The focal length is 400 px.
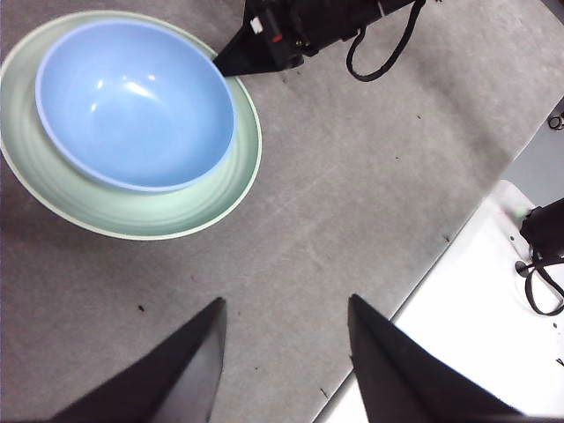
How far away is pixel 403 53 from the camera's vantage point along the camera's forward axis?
543 mm

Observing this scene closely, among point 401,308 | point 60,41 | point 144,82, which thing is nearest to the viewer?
point 60,41

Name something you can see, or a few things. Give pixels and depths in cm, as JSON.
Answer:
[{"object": "bowl", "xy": [132, 102], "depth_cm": 34.0}]

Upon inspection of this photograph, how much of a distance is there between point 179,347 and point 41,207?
0.27 metres

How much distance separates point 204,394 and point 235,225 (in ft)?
0.85

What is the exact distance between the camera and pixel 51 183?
0.899 ft

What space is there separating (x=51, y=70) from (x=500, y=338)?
1.538 ft

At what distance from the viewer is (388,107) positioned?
488 mm

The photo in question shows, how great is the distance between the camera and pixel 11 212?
11.42 inches

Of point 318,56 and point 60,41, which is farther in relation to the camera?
point 318,56

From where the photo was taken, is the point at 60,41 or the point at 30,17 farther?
the point at 30,17

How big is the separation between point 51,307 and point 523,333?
448 millimetres

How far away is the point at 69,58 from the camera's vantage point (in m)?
0.29

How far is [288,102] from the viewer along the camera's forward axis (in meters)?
0.43

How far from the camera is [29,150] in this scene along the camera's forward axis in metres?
0.27

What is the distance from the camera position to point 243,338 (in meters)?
0.32

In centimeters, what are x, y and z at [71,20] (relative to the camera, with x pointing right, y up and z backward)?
(-16.7, 14.8, -30.9)

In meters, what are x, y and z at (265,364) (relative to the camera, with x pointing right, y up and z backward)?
(-0.018, -0.120, -0.317)
